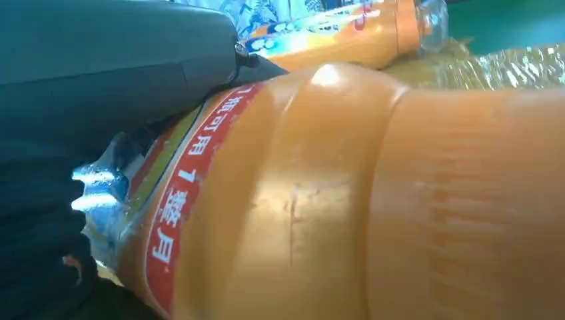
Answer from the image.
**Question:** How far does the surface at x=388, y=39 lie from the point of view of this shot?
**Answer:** I'd say 0.356m.

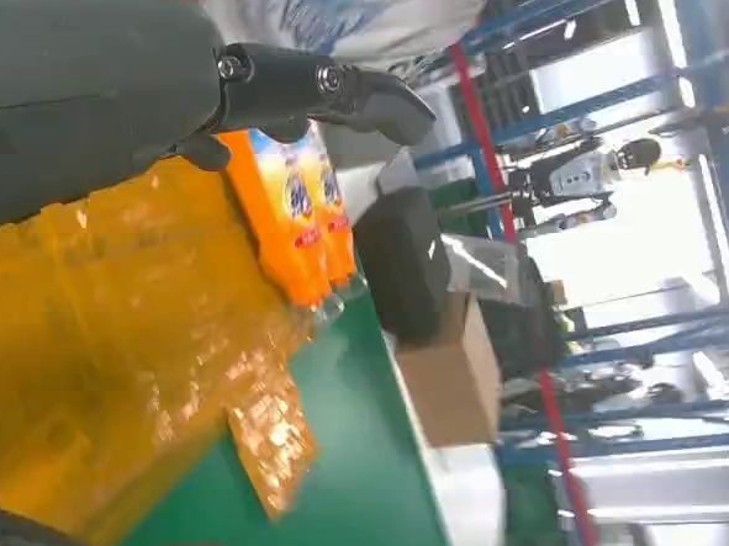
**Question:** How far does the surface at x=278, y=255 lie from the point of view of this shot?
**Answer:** I'd say 0.540m.

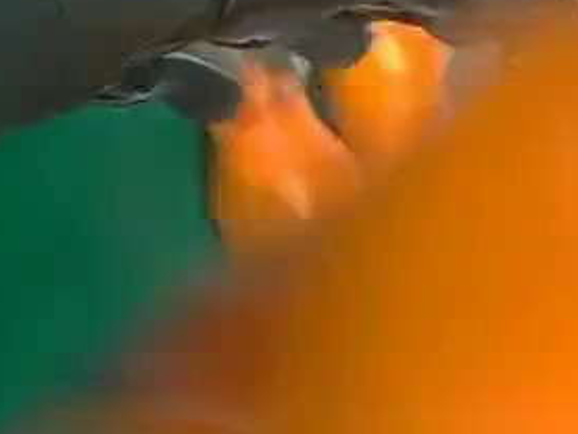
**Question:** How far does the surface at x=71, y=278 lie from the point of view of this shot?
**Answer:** I'd say 0.378m.

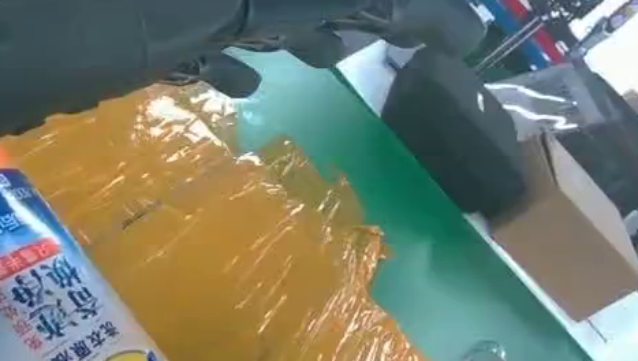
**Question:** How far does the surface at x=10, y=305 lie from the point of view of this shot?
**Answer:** I'd say 0.208m.

